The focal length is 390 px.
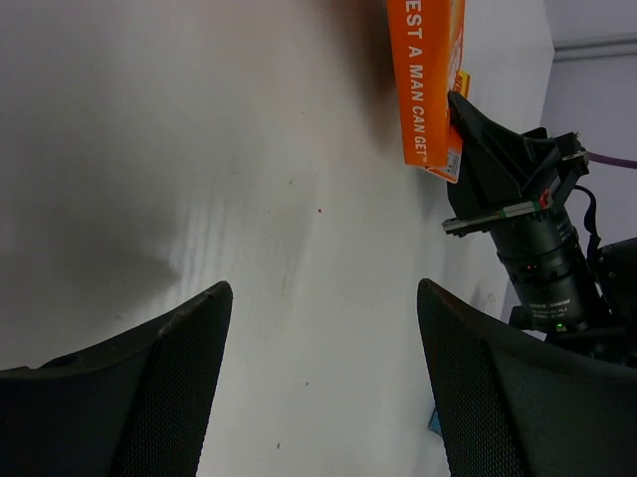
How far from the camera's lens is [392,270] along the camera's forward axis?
12.05 inches

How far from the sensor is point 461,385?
9.9 cm

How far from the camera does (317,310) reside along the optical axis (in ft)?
0.77

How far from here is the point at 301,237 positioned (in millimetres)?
210

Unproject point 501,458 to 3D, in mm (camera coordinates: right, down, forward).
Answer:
(36, 44, 77)

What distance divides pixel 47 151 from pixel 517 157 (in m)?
0.28

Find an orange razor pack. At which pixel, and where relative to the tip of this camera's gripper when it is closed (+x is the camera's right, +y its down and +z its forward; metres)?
(427, 79), offset (0.052, -0.097, 0.041)

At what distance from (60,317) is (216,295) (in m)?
0.05

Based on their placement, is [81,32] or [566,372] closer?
[566,372]

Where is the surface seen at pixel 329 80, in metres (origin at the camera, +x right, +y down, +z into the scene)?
(0.003, -0.085, 0.206)

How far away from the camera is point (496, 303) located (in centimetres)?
63.0

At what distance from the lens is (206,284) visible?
0.543ft

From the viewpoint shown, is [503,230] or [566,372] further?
[503,230]

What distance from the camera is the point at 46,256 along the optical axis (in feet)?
0.38

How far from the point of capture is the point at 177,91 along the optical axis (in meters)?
0.14

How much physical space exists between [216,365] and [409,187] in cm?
22.0

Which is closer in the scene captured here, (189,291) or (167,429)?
(167,429)

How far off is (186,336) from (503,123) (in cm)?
49.8
